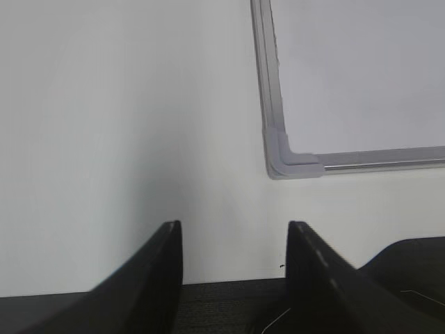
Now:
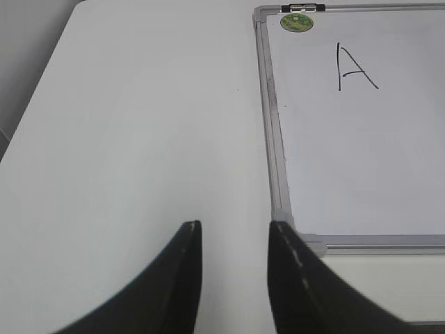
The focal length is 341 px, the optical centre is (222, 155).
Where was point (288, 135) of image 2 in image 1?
[282, 28]
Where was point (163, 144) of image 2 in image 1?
[127, 49]
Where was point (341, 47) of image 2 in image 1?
out of view
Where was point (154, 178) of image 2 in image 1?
[122, 95]
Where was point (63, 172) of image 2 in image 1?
[10, 92]
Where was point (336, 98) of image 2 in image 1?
out of view
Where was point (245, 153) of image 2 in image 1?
[230, 56]
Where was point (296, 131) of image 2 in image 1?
[292, 23]
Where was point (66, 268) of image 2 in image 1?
[37, 207]
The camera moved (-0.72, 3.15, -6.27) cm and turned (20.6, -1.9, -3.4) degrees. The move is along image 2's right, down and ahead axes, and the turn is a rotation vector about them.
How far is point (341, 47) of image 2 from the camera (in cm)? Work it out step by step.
Match in image 1: out of view, so can't triangulate
Depth ≈ 52.8 cm
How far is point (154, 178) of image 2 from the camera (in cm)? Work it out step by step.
Match in image 1: (122, 95)
Lens distortion: small
Corrected for the turn = (122, 95) rotated by (-20.6, 1.9, 3.4) degrees = (134, 213)
Shift in y = 213 - 178 = 35 px
Pixels from centre = 213 - 155 = 58 px
Depth = (focal length * move down - pixels from centre * move ahead) / shift = (341 * 3.15 - 58 * (-6.27)) / 35 = (1074.15 - (-363.66)) / 35 = 1437.81 / 35 = 41.1 cm
